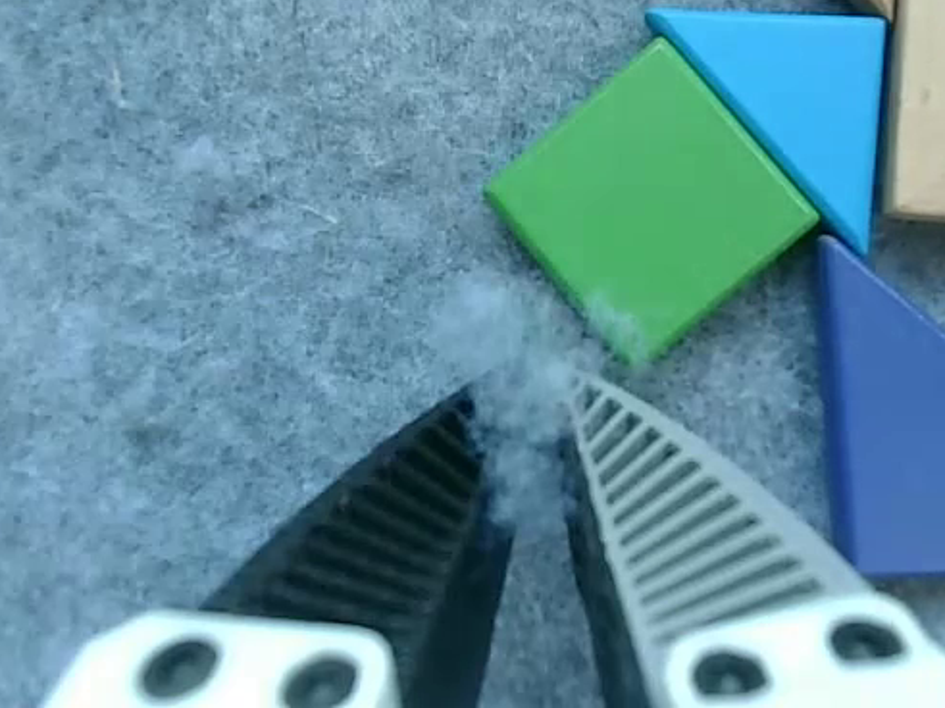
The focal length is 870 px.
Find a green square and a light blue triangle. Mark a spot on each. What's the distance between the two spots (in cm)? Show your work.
Green square: at (649, 202), depth ≈ 12.1 cm
Light blue triangle: at (799, 77), depth ≈ 12.1 cm
Difference in the image plane ≈ 2.7 cm
Depth difference = 12.1 - 12.1 = 0.0 cm
Straight-line distance = √(difference in the image plane² + depth difference²) = √(2.7² + 0.0²) = 2.7 cm
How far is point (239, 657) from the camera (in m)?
0.071
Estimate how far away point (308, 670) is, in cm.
7.1
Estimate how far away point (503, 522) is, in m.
0.109
